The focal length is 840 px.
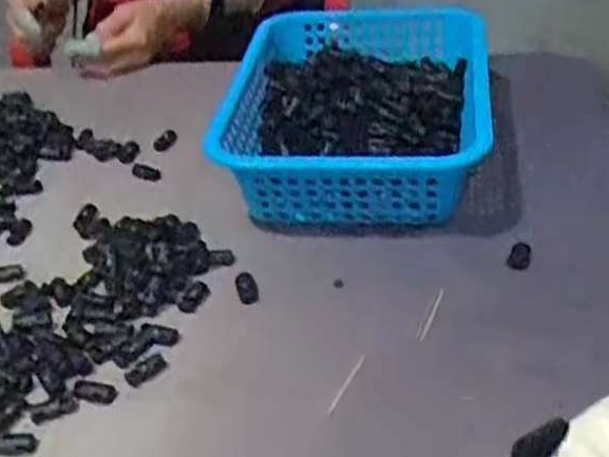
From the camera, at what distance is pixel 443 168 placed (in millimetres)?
625

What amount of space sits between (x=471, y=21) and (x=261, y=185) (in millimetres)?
249

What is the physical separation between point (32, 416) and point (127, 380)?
62 millimetres

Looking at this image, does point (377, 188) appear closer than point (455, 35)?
Yes

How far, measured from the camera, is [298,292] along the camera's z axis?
2.061ft

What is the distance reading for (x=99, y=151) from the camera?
816 mm

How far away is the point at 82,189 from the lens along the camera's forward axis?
76.4 centimetres

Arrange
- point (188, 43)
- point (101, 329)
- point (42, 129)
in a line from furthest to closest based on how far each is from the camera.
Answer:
point (188, 43) > point (42, 129) > point (101, 329)

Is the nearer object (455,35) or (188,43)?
(455,35)

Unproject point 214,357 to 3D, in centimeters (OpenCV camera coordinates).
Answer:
(-6.1, 8.8, 57.9)

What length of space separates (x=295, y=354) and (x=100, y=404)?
0.133 m

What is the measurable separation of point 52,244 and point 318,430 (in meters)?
0.297

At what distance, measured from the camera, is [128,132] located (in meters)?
1.026

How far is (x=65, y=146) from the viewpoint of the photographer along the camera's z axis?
2.712ft

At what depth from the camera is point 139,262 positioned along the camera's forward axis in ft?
2.145

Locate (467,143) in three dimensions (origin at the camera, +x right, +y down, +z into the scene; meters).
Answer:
(0.130, -0.068, 0.668)

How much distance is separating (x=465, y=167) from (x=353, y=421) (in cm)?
21.4

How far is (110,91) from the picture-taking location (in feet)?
3.276

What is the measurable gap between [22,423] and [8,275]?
0.514ft

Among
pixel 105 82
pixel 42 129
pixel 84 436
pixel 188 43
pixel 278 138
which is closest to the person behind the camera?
pixel 84 436

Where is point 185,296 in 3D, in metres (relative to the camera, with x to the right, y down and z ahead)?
(-0.087, 0.049, 0.621)

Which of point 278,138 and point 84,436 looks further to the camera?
point 278,138

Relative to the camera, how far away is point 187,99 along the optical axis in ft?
3.111
